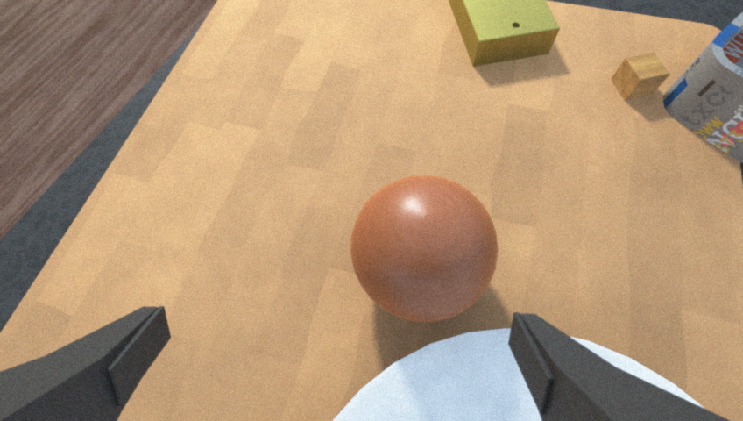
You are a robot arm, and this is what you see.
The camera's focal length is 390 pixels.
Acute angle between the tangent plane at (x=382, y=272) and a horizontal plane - 50 degrees
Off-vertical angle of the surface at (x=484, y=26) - 90 degrees
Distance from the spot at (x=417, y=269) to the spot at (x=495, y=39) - 17.7 centimeters
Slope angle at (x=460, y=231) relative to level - 23 degrees
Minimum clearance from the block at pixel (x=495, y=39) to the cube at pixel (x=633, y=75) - 4.3 centimeters
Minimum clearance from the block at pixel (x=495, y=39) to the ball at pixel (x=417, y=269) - 11.6 centimeters
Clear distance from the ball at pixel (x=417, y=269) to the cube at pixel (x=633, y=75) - 14.2 centimeters
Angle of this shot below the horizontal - 65 degrees
